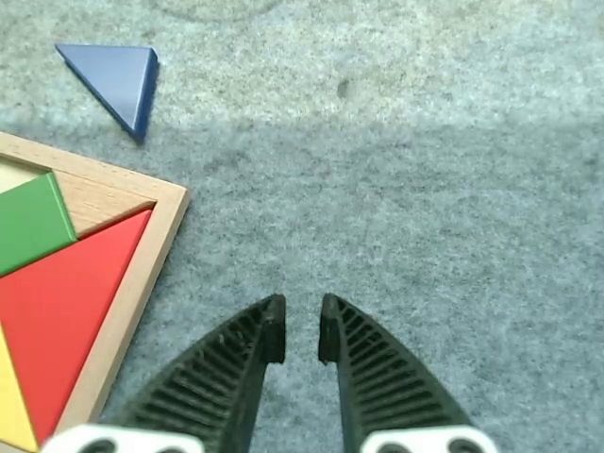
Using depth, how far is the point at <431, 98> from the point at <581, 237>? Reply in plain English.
Straight line: 9.0 centimeters.
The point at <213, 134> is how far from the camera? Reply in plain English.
Close to 19.7 centimeters.
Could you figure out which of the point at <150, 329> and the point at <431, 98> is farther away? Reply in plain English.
The point at <431, 98>, by depth.
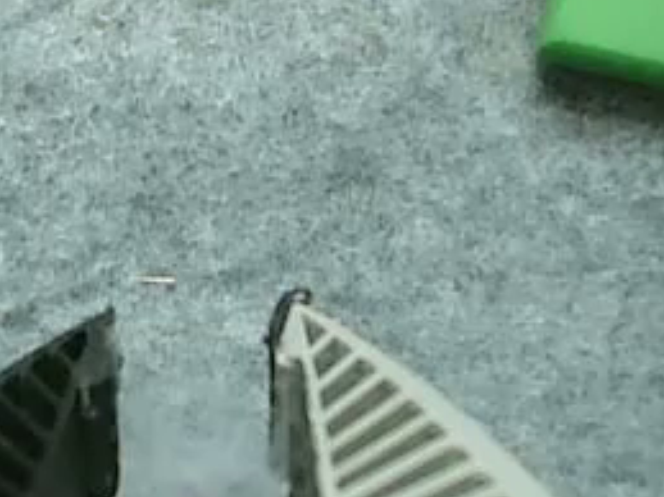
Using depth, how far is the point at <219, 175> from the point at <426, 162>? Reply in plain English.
Straight line: 2.8 centimeters.
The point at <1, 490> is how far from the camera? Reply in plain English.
Close to 10.1 centimeters.
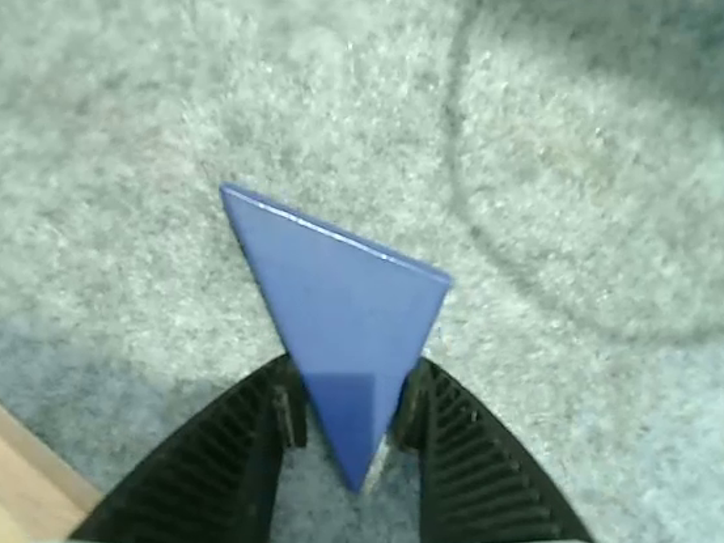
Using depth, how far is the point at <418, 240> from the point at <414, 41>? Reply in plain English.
Straight line: 3.9 centimeters.
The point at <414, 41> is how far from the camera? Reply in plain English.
Close to 11.7 centimeters.
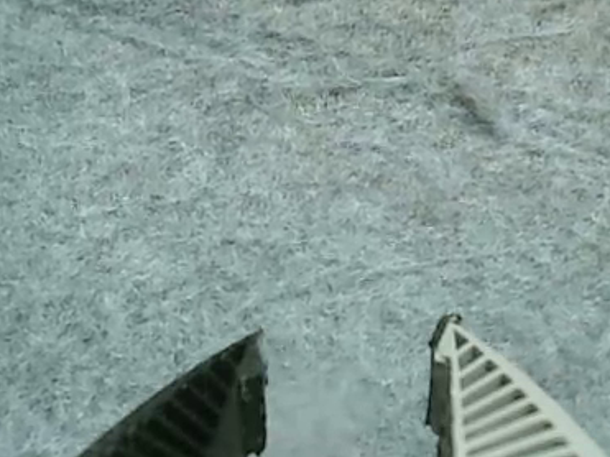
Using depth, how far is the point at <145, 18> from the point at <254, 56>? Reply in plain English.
Straight line: 3.0 centimeters.
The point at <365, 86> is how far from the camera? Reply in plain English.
Close to 18.3 centimeters.
